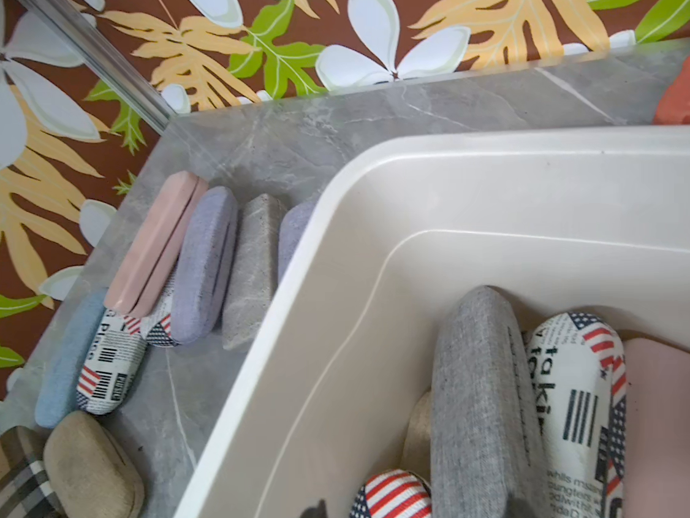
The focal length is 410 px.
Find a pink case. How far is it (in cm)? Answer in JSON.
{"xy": [173, 200], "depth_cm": 45.0}
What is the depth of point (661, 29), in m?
0.405
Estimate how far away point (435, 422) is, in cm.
22.9
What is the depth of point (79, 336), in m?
0.480
